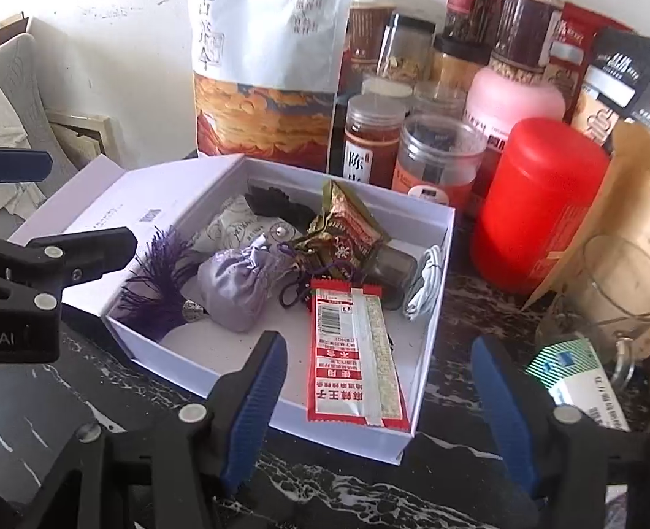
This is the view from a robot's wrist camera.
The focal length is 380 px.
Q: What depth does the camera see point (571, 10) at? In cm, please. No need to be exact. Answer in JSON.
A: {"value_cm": 30}
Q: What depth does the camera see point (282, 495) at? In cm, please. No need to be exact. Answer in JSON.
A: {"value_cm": 22}
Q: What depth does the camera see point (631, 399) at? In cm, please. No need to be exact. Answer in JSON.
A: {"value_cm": 25}
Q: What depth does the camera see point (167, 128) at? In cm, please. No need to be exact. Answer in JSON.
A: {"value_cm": 72}
